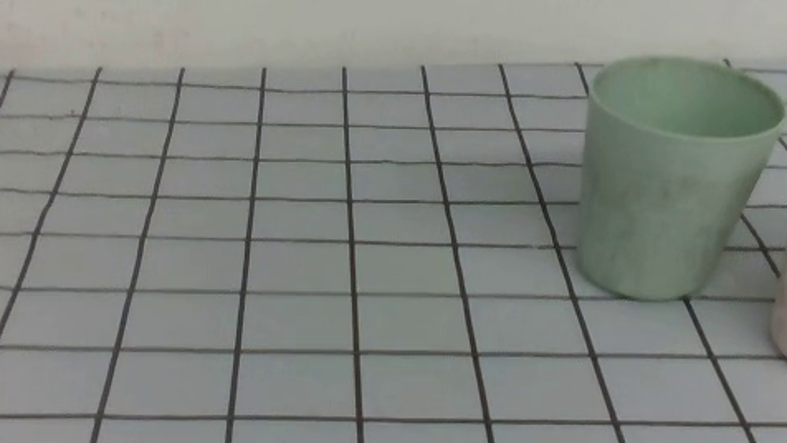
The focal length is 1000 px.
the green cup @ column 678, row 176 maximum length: 9.7 cm
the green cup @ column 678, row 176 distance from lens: 35.9 cm
